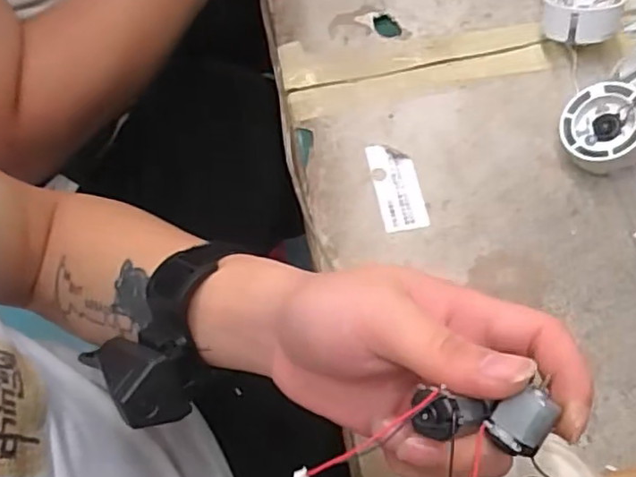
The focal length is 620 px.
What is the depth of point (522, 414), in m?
0.21
